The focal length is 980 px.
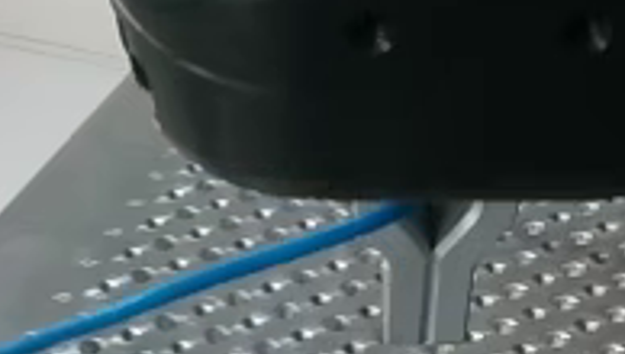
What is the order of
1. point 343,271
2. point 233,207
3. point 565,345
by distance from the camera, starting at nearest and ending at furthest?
point 565,345, point 343,271, point 233,207

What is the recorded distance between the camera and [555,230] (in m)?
0.41

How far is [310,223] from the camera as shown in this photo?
40.9 centimetres

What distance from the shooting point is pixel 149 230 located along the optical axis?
0.41 meters

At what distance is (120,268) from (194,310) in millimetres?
37

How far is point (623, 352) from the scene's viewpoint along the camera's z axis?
13.96 inches

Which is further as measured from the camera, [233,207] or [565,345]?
[233,207]

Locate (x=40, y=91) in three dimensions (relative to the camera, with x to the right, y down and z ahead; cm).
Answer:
(-45.9, -14.2, 170.1)

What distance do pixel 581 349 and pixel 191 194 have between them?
17.6 cm

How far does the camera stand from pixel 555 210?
417mm

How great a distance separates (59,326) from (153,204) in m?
0.09

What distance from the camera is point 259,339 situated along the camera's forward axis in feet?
1.18

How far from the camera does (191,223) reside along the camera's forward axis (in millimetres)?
410

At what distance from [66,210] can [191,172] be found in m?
0.06

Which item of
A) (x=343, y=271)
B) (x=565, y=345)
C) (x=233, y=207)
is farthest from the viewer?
(x=233, y=207)

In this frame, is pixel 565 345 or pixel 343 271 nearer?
pixel 565 345

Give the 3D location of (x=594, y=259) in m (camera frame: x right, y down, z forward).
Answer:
(0.115, 0.033, 0.394)

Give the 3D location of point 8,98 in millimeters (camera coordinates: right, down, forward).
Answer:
(-509, -130, 1685)

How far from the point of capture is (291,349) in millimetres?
355

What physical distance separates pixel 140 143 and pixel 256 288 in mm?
109

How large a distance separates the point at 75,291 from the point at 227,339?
0.06 metres

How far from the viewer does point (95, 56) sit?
175.4 cm
